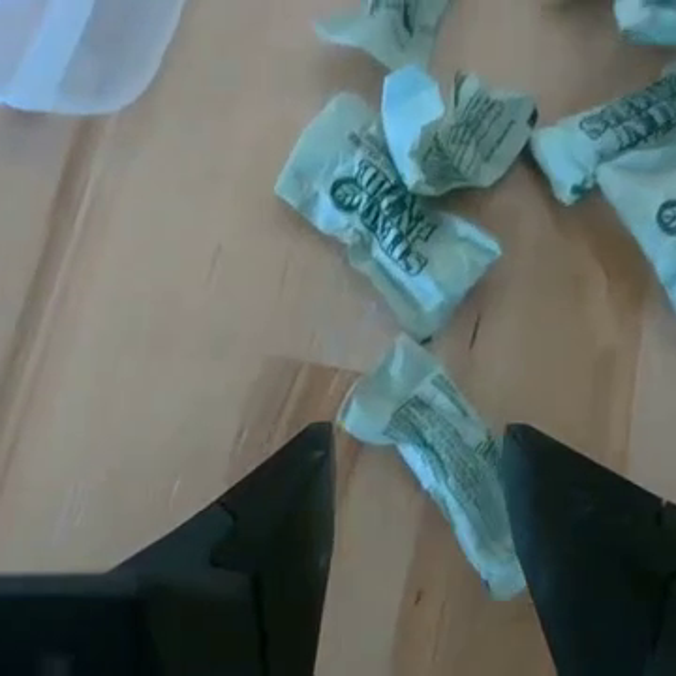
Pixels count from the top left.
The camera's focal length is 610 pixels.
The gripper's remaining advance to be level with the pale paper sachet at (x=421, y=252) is 3.9 centimeters.
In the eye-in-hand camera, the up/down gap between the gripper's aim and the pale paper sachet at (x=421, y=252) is 2.8 centimeters up.
